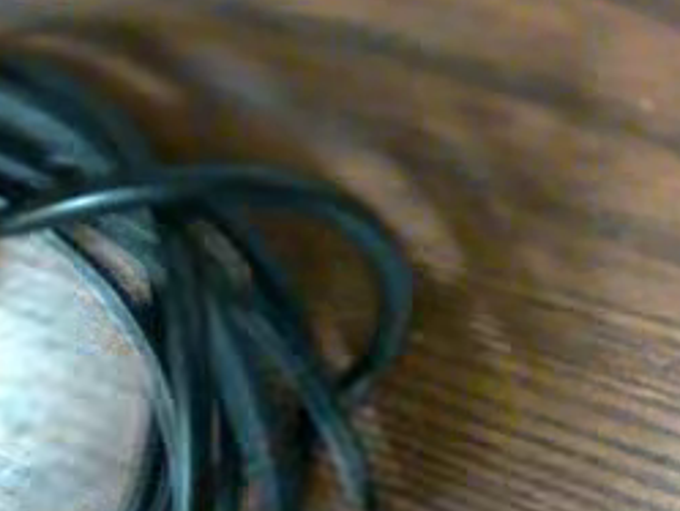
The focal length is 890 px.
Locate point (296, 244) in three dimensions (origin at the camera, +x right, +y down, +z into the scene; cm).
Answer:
(-0.5, -0.1, 10.6)

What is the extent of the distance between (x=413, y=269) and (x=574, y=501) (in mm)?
32

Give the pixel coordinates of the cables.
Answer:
[208,460]

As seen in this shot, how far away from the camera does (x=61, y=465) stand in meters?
0.119

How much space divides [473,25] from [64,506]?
8.2 centimetres

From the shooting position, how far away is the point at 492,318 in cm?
10.1

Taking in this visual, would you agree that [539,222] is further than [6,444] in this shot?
No

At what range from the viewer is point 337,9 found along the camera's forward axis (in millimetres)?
102

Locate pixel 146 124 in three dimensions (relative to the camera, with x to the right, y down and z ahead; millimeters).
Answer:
(-24, -16, 109)

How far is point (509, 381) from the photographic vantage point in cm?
10.2

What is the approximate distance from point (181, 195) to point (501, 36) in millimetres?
38

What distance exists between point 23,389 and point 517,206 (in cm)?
7.0

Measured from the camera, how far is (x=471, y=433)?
0.340 feet

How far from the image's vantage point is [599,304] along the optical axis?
9.8cm

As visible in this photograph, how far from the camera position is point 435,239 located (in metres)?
0.102

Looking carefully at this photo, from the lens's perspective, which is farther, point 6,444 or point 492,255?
point 6,444

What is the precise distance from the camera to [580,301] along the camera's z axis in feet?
0.324
